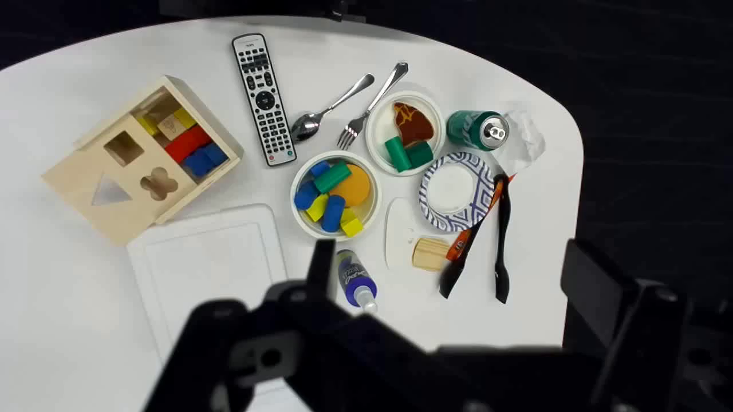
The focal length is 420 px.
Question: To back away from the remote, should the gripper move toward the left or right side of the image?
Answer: right

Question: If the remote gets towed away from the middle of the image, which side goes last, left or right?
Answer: right

